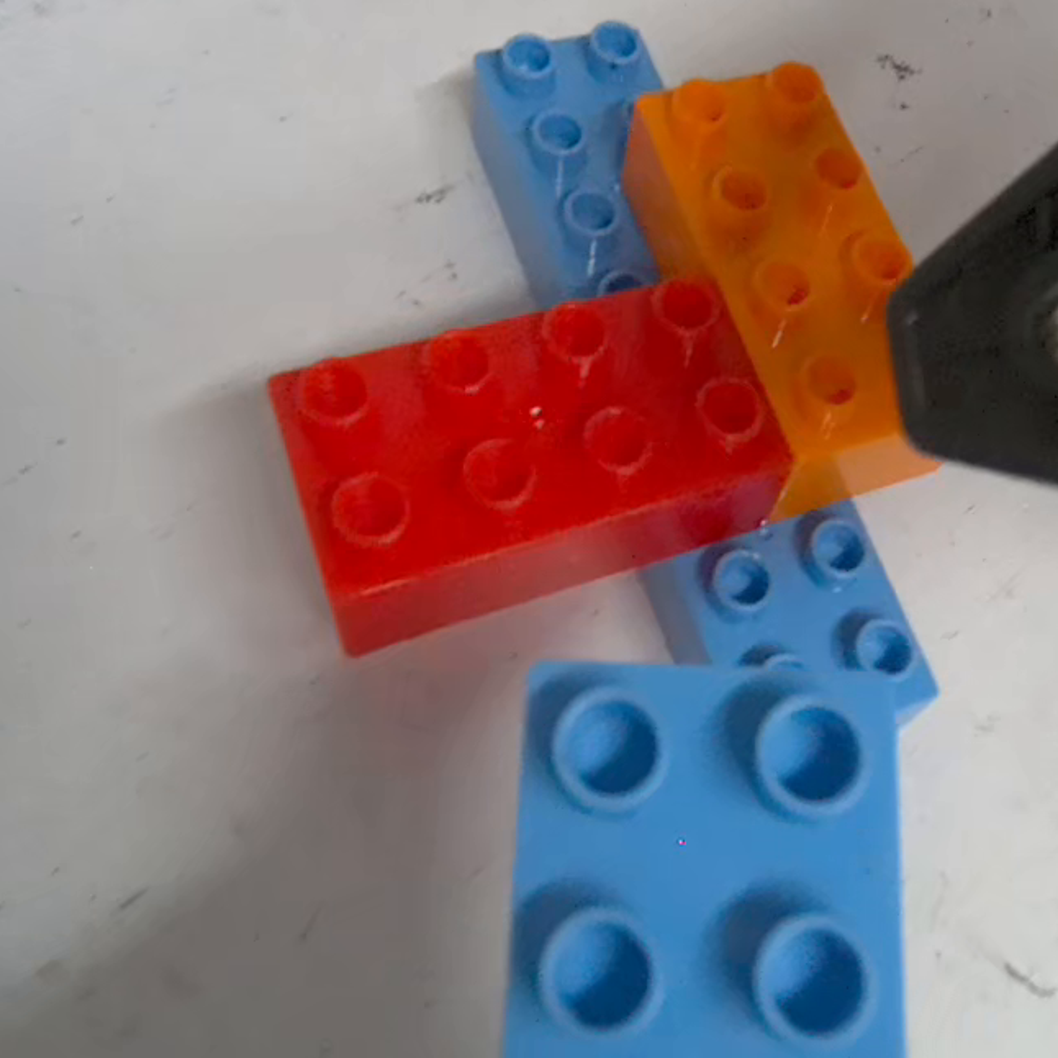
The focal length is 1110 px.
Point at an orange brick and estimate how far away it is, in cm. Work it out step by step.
Position in the image: (770, 218)
Opposite edges: (727, 312), (898, 233)
Span in the image = √((898 − 727)² + (312 − 233)²) = 188 px
Actual span ≈ 2.8 cm
Distance from the camera = focal length × actual span / span in the image = 1110 × 2.8 / 188 = 16.5 cm
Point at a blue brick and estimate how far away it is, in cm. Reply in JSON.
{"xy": [701, 919], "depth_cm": 8.7}
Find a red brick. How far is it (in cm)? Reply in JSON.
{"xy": [521, 456], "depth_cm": 14.6}
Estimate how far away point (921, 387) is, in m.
0.104
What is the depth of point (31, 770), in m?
0.156
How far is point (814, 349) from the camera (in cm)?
16.0
